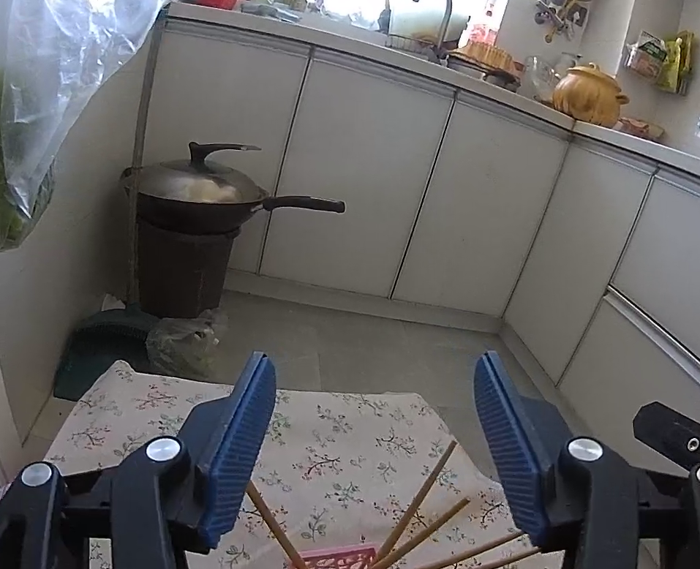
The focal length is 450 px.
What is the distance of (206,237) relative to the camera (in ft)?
3.055

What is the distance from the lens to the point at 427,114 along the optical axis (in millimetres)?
1135

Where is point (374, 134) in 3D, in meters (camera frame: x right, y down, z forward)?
(0.063, -0.396, 1.144)

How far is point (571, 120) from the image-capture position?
115.6 centimetres

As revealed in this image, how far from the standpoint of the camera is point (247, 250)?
125.7cm

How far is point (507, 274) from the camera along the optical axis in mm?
1397

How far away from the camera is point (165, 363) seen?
806mm

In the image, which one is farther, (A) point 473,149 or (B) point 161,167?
(A) point 473,149

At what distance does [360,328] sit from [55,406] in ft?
2.882

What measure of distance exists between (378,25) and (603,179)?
1.022 m

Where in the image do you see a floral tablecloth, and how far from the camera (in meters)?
(347, 431), 0.560 meters

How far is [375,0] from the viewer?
58.57 inches

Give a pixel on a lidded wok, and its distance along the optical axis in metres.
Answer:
[202, 197], 0.865 metres

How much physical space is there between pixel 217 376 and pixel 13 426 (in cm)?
59.0

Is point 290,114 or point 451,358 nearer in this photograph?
point 290,114

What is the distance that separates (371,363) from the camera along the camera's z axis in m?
1.209

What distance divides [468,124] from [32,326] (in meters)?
1.147

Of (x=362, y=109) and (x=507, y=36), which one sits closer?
(x=362, y=109)

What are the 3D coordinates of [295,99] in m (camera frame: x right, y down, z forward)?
(-0.145, -0.467, 1.078)
